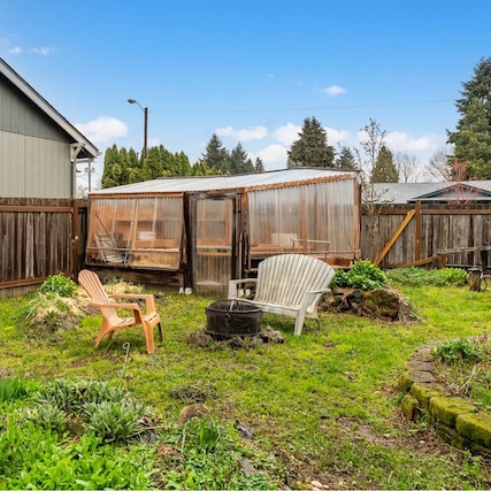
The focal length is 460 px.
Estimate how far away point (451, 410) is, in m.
3.13
